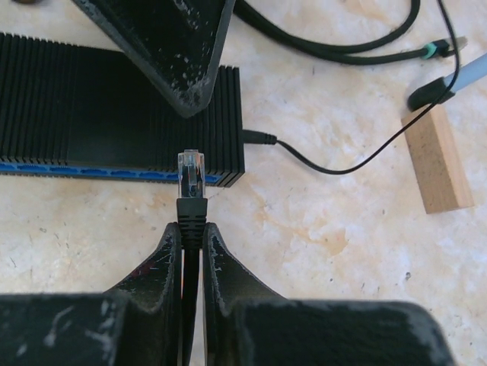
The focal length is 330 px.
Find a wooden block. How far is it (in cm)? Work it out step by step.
Position in the image: (440, 177)
Opposite edges: (424, 116), (450, 210)
Span in pixels = √((450 − 424)² + (210 − 116)²) = 98 px
True span ≈ 6.8 cm
Distance = focal length × true span ÷ span in pixels = 330 × 6.8 ÷ 98 = 22.9 cm
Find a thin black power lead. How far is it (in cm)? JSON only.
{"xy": [253, 137], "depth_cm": 19.4}
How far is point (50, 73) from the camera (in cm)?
16.2
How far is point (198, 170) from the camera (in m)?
0.144
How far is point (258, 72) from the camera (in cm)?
22.9
